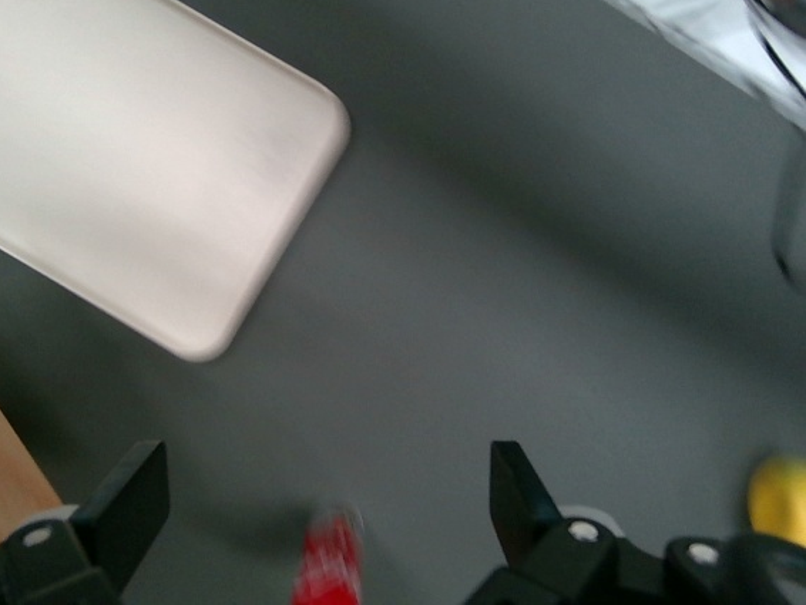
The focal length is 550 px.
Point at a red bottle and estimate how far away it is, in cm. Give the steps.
Location: (331, 564)
Opposite edges: (301, 555), (360, 556)
Apparent size = √((360 - 301)² + (556 - 555)²) = 59 px
Actual size ≈ 4.9 cm
Distance = focal length · actual size / apparent size = 550 · 4.9 / 59 = 45.7 cm
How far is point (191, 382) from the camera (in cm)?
50.9
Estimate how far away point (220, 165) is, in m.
0.492
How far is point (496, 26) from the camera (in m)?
0.475
